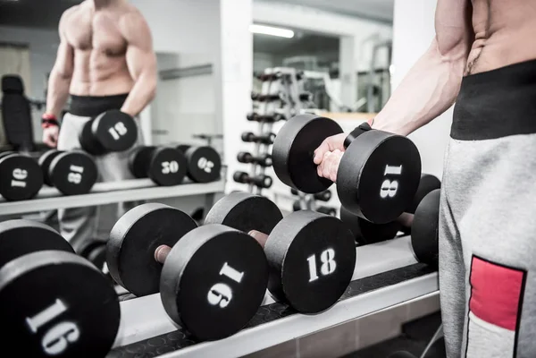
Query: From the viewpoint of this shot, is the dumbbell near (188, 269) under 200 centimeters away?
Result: Yes
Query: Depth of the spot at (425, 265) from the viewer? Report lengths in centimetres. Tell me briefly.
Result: The spot at (425, 265) appears at a camera distance of 117.9 centimeters.
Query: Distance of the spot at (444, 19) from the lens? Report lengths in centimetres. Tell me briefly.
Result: The spot at (444, 19) is at a depth of 104.6 centimeters.
